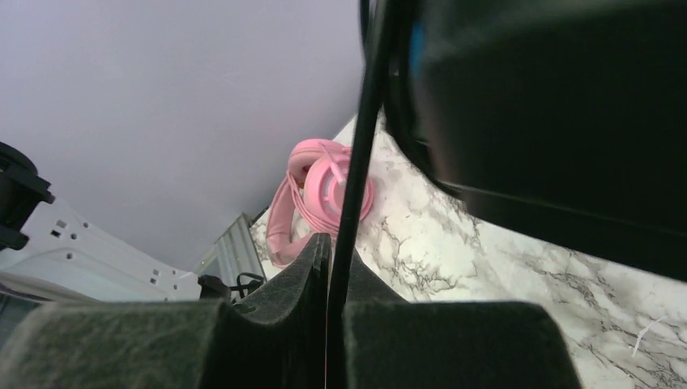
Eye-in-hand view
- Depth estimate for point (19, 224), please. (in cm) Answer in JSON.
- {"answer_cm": 28.3}
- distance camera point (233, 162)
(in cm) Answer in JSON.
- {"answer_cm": 68.6}
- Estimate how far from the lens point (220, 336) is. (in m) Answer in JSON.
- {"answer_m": 0.038}
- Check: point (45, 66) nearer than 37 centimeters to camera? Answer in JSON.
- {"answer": false}
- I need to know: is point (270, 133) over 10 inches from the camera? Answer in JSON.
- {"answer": true}
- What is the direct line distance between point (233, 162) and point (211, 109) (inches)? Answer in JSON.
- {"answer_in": 4.4}
